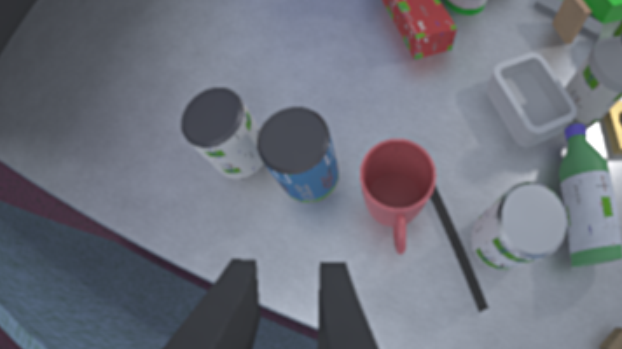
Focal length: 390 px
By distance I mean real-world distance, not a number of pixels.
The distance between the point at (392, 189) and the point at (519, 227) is 170 millimetres.
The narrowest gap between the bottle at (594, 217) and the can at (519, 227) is 44 millimetres.
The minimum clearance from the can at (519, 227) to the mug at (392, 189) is 62 millimetres.
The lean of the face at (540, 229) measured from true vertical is 90°.
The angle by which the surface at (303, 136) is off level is 0°.
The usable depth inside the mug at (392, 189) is 87 millimetres.
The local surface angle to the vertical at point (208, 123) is 90°.
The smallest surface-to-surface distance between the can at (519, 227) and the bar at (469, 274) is 10 millimetres.
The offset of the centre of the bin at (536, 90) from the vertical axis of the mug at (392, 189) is 226 millimetres.
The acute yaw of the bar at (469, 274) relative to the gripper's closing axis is 69°.
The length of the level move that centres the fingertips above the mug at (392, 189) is 132 millimetres.
